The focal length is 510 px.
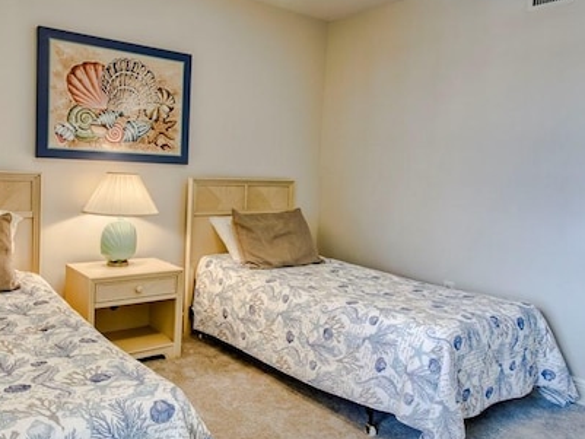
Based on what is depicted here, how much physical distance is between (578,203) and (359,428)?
5.61 ft

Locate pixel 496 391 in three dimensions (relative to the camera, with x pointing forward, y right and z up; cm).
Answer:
(258, 98, -83)

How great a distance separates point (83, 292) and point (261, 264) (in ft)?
3.69

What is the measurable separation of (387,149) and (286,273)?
1313 mm

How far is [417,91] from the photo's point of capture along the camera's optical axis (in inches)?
145

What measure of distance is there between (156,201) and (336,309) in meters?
1.52

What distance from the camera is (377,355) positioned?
2.41 metres

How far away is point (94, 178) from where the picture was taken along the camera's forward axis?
3124mm

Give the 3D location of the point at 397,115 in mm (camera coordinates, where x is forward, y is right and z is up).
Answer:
(3819, 754, 756)

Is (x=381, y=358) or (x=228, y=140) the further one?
(x=228, y=140)

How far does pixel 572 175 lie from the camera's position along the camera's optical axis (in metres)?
2.98

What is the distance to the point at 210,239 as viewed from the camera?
3.67 meters

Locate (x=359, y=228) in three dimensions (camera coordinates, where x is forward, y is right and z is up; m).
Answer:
(4.10, 0.52, -0.07)

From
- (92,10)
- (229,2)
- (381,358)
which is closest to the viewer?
(381,358)

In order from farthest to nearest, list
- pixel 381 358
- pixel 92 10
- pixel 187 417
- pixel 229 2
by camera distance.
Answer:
pixel 229 2 → pixel 92 10 → pixel 381 358 → pixel 187 417

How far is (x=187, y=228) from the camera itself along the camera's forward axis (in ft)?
11.6

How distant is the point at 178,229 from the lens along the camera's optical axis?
11.7 ft

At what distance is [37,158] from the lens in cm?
288

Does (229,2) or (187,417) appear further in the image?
(229,2)

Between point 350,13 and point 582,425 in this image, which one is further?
point 350,13

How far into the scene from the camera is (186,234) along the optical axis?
3.56 m

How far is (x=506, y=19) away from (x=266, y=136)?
5.80 ft

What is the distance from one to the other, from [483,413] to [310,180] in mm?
2250
